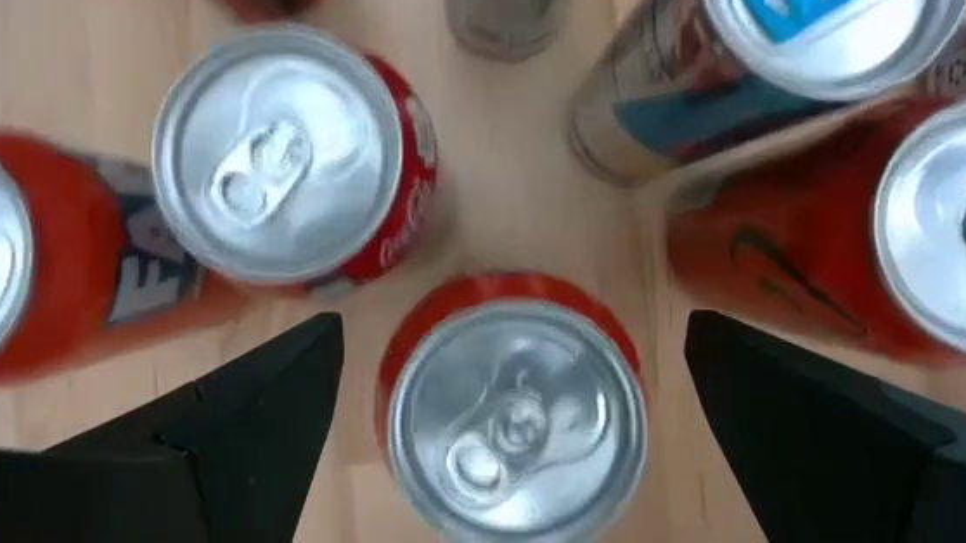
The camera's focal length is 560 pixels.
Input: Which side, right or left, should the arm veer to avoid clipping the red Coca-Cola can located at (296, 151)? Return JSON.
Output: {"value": "right"}
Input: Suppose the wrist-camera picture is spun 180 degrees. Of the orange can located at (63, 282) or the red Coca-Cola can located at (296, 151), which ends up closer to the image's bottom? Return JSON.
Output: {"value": "the red Coca-Cola can"}
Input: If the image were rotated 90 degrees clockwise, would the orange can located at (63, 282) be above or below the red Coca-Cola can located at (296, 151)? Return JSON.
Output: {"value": "above"}
